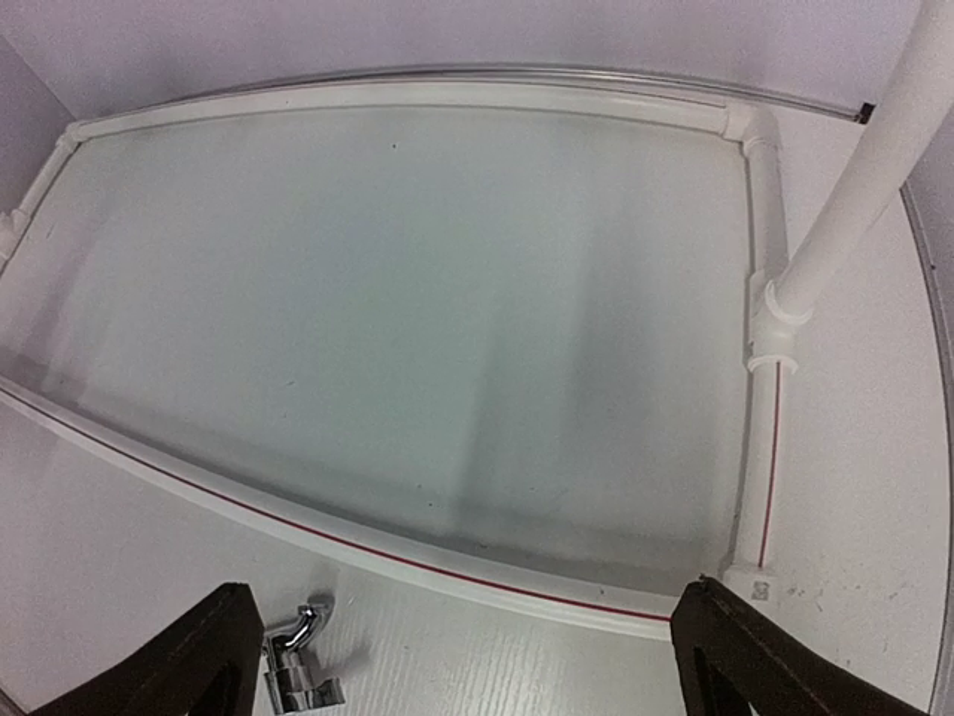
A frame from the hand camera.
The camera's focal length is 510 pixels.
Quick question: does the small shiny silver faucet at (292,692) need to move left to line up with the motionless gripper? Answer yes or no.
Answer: No
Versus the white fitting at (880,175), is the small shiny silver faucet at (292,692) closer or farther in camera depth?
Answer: Farther
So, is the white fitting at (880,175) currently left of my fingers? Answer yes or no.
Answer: No
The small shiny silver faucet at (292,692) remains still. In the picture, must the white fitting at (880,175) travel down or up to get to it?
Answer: Down
